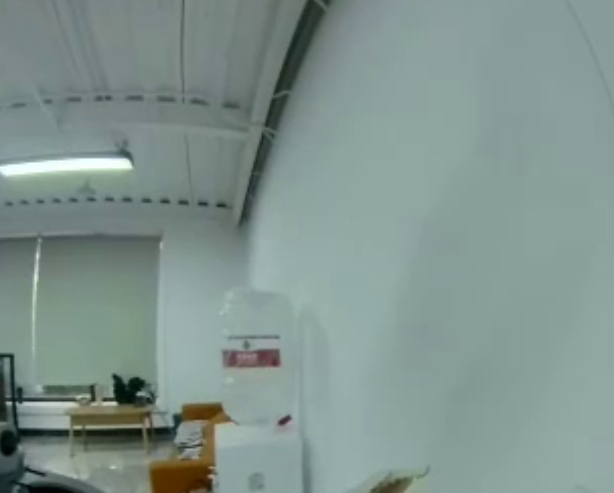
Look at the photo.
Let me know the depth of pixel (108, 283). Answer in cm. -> 347.0 cm
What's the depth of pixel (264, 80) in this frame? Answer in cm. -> 184.5 cm
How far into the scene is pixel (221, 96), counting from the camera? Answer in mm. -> 2240 mm
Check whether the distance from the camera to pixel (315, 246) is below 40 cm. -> no
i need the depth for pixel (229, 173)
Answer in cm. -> 323.8 cm
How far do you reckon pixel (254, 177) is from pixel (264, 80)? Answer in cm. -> 129.6 cm
